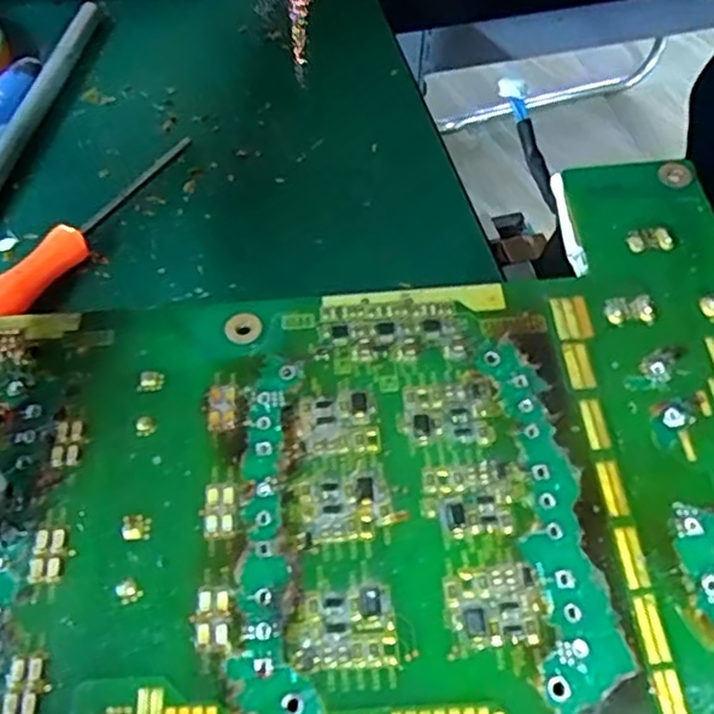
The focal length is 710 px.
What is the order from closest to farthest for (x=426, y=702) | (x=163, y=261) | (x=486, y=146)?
(x=426, y=702) < (x=163, y=261) < (x=486, y=146)

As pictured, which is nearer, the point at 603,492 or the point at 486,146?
the point at 603,492

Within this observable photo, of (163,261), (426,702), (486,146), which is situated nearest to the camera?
(426,702)

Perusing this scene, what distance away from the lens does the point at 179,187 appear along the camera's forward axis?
0.214 meters

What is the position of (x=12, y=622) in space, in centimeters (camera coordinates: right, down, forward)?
(-5.6, 4.3, 11.1)

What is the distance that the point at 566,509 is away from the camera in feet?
0.400

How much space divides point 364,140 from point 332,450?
130 millimetres

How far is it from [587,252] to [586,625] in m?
0.077

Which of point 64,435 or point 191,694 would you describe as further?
point 64,435

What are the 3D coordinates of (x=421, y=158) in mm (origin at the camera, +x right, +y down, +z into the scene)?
(20, -61, 221)

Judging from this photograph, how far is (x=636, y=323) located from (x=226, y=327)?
0.268ft

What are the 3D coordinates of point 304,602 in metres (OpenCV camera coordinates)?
(-0.008, 0.040, 0.113)

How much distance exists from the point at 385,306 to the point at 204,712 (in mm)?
81

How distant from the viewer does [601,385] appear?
135mm

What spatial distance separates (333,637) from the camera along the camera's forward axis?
0.110 m

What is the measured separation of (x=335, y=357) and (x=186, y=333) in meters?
0.031

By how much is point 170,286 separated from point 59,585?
3.90 inches

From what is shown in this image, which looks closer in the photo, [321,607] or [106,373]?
[321,607]

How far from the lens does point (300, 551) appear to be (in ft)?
0.386

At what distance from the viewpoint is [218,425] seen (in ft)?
0.430

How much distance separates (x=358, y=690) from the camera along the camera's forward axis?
106 millimetres

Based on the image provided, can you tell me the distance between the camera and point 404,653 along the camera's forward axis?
10.9 centimetres

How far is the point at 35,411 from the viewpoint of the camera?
133 millimetres
